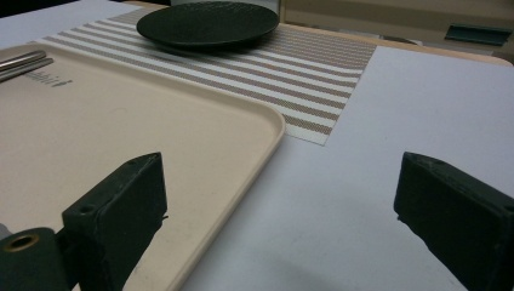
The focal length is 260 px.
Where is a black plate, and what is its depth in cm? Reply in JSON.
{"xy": [200, 24], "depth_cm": 41.1}
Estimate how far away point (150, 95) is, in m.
0.266
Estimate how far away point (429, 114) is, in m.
0.248
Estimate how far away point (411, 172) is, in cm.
8.7
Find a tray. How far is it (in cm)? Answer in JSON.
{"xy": [95, 112], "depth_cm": 24.3}
